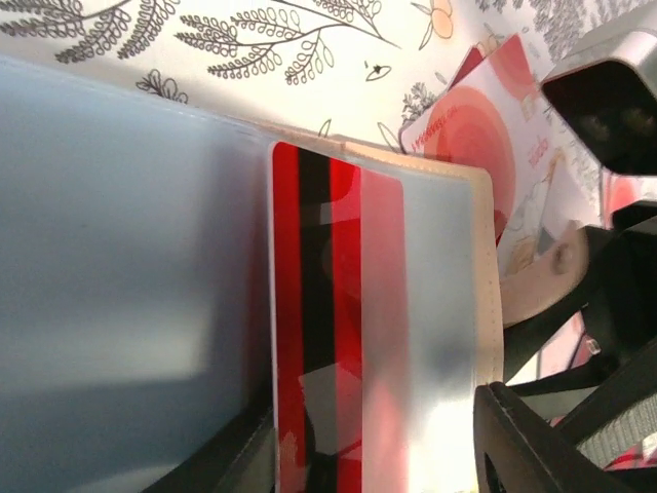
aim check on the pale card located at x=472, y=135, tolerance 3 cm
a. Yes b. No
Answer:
b
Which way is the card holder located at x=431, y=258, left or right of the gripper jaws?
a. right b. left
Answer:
a
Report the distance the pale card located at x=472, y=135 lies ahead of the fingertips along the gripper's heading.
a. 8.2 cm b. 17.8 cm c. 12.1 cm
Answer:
a
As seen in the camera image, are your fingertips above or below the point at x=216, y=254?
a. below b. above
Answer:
a
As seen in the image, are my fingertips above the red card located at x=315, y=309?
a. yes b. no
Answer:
b
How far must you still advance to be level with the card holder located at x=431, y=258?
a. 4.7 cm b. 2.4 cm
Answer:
a
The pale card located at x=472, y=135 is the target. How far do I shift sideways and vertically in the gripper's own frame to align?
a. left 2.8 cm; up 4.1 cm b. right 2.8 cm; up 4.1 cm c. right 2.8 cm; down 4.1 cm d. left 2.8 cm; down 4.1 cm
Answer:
b
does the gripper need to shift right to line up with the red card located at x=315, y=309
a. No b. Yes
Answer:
a
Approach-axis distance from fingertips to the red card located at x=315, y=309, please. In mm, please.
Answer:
11 mm
